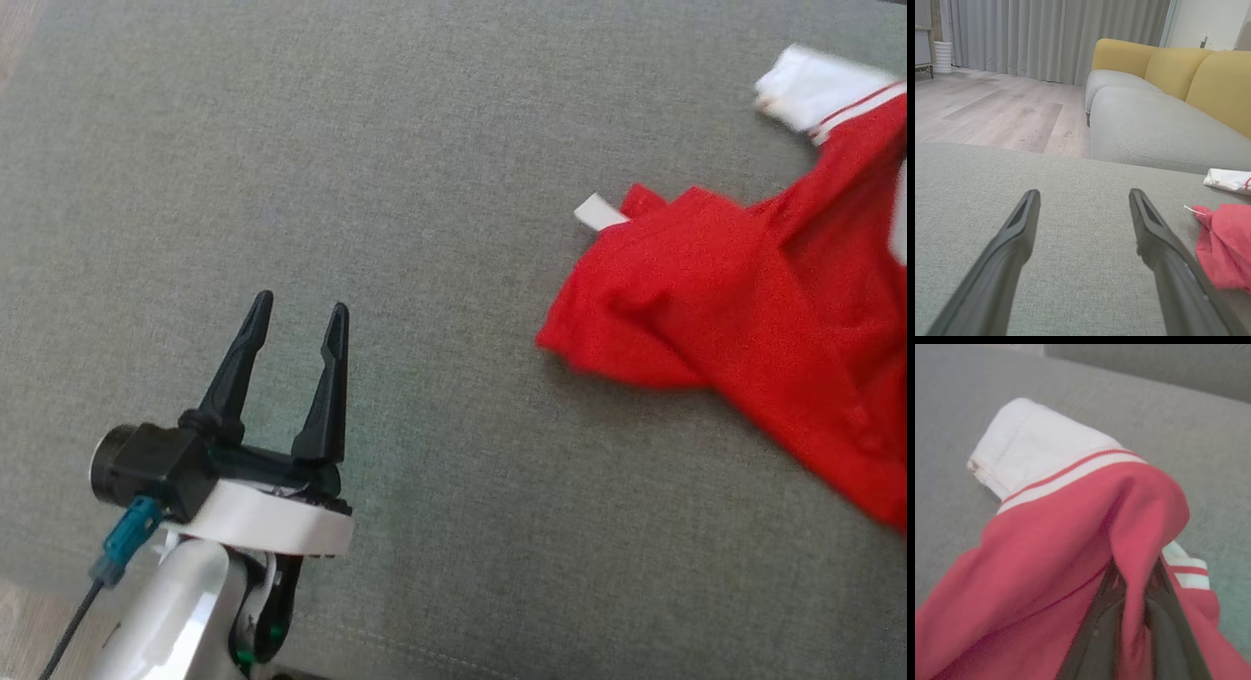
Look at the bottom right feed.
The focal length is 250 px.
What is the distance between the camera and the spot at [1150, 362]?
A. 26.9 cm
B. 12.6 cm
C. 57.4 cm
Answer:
A.
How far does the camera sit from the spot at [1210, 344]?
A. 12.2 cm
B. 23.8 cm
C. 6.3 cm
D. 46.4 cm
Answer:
B.
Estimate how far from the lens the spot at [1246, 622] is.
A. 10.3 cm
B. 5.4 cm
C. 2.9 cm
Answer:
A.
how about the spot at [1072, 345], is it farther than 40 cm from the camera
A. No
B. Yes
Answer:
A.
